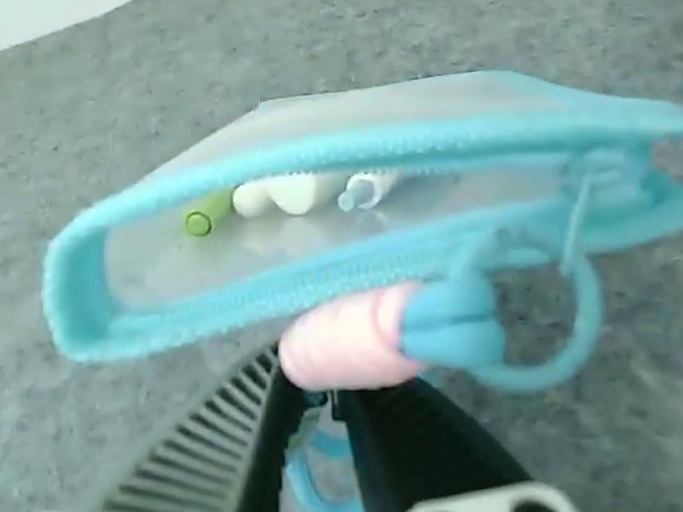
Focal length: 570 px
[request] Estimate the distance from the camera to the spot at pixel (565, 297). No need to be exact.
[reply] About 0.20 meters.
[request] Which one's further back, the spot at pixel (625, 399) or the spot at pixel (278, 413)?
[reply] The spot at pixel (625, 399).
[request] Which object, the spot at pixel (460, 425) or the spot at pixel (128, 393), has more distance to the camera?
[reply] The spot at pixel (128, 393).
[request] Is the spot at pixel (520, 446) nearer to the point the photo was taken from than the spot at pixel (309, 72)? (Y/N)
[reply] Y.
